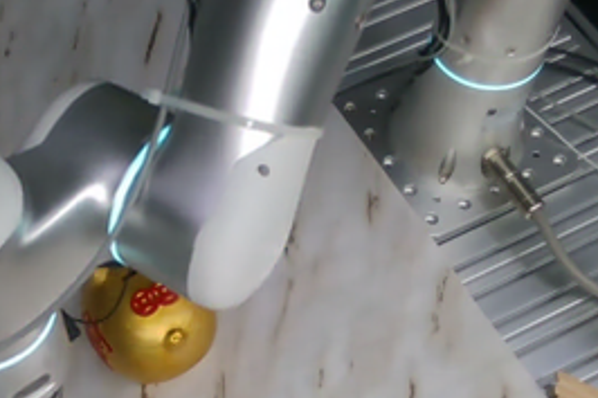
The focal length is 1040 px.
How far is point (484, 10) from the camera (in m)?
0.99
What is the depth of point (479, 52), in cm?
103.8
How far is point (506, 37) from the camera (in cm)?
101.2
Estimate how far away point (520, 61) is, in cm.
104.5
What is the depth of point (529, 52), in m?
1.04
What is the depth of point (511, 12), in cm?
98.4
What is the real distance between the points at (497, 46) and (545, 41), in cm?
5.3
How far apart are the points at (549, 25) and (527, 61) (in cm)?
4.5
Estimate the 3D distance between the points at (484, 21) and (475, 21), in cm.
1.0
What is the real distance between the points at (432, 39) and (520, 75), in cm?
9.9
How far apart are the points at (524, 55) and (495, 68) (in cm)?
3.1
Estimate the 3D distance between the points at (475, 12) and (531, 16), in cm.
5.3
